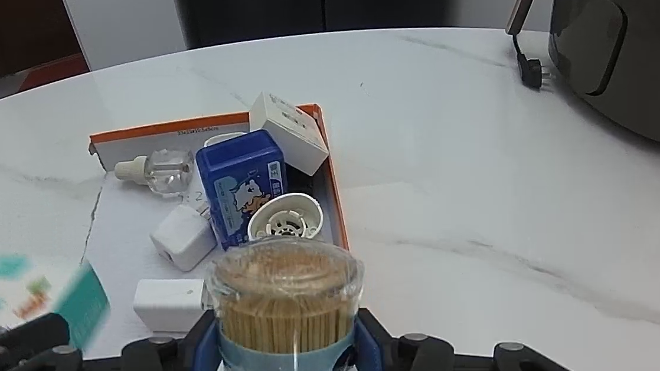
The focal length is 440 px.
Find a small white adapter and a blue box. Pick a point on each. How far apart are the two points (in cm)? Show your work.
Small white adapter: pixel (167, 305), depth ≈ 28.6 cm
Blue box: pixel (243, 169), depth ≈ 29.8 cm
Offset across the image ≈ 10.4 cm
Depth offset = 29.8 − 28.6 = 1.2 cm
Distance = √(offset across the image² + depth offset²) = √(10.4² + 1.2²) = 10.5 cm
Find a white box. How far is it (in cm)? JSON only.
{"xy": [292, 129], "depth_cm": 33.6}
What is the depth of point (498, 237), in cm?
34.0
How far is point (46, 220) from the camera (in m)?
0.408
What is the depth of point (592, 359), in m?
0.259
